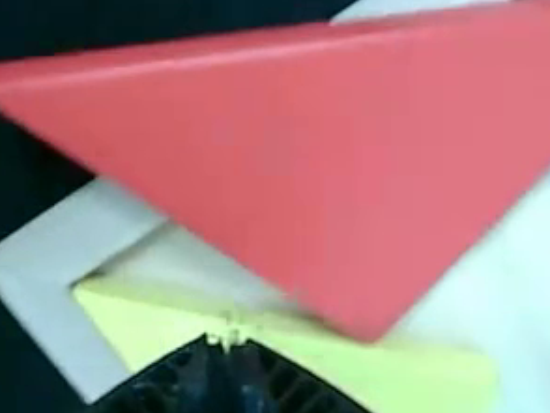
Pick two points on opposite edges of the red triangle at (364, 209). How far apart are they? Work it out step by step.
Actual span ≈ 4.7 cm
Edges: (342, 23), (379, 335)
Span in pixels = √((379 − 342)² + (335 − 23)²) = 314 px
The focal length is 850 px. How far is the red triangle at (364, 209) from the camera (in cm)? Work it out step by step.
Distance = focal length × actual span ÷ span in pixels = 850 × 4.7 ÷ 314 = 12.7 cm
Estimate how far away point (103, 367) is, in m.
0.14
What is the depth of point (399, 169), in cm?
11.9
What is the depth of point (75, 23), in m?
0.12
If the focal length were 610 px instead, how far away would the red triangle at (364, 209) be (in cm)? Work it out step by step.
Distance = focal length × actual span ÷ span in pixels = 610 × 4.7 ÷ 314 = 9.1 cm
